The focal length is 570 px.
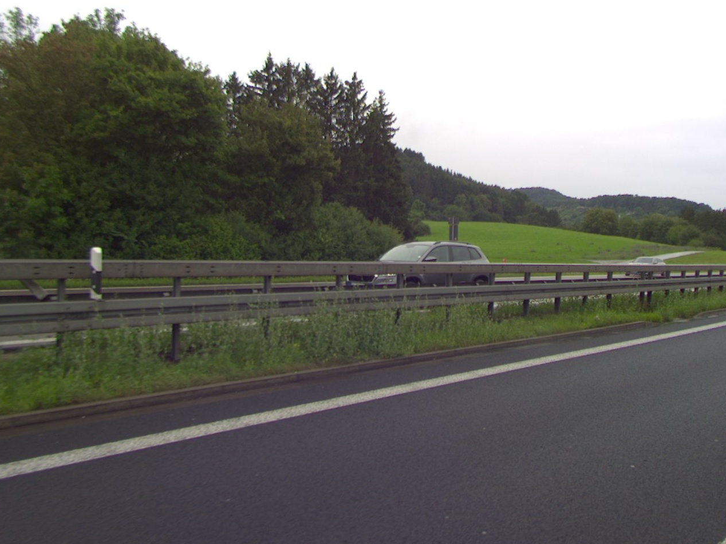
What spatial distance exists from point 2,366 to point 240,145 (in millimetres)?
22001

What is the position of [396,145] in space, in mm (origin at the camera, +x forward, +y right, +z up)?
(62074, 3684, 13365)

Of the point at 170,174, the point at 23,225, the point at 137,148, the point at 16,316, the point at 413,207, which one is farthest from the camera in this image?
the point at 413,207

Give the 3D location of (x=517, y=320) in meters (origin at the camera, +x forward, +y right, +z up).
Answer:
(11.16, 3.04, -0.90)

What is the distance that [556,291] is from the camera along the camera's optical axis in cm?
1243

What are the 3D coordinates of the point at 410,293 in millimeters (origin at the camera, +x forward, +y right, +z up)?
(9417, 779, -336)

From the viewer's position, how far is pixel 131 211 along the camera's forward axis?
2314 cm

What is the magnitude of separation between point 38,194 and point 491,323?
17941 mm

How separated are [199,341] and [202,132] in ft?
59.4

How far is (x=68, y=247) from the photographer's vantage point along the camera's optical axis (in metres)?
21.9

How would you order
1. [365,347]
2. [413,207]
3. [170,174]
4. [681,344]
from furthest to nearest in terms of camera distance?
[413,207], [170,174], [681,344], [365,347]

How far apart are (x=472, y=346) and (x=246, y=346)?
3.85m

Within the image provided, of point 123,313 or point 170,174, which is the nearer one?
point 123,313

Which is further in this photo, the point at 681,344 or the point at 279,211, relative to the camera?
the point at 279,211

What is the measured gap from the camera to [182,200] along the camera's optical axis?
2424 centimetres

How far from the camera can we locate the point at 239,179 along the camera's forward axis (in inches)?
1052

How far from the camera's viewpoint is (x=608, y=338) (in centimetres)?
1047

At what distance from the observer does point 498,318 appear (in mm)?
11774

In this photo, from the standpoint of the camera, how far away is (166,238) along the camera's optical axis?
24.3 metres

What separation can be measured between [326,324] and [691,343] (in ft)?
21.8

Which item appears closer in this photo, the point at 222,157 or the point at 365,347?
the point at 365,347

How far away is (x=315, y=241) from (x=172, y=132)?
27.5ft

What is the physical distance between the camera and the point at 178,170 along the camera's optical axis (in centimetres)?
2392
